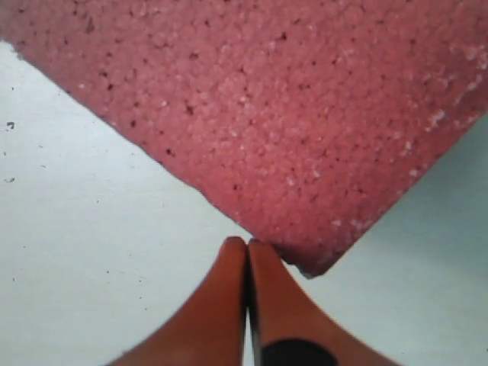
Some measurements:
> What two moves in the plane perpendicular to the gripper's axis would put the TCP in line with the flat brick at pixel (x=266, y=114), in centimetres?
Right 0.5cm / up 4.7cm.
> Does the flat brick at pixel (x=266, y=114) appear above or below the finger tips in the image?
Above.
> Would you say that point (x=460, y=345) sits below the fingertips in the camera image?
Yes.
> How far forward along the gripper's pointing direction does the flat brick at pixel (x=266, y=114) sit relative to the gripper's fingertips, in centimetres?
0.8cm.
